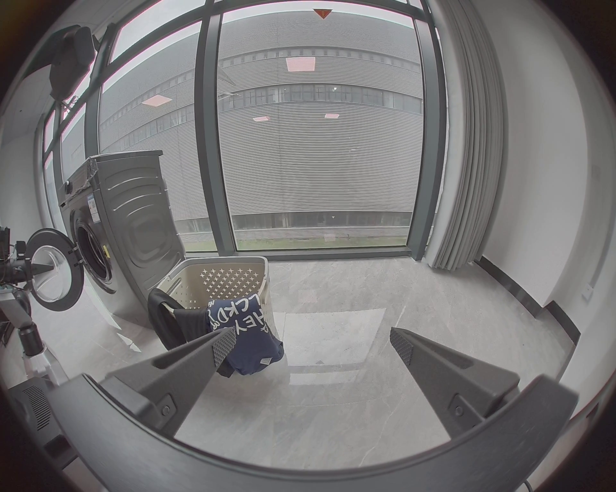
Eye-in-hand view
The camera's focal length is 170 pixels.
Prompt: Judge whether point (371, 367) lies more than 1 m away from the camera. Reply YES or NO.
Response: NO

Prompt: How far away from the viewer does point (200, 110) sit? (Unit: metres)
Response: 0.699 m, roughly.

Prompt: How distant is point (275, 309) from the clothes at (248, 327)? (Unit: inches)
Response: The distance is about 17.7 in.

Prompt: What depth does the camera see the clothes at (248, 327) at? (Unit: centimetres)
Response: 38.7 cm, roughly.

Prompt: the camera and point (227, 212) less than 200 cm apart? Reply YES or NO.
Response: YES

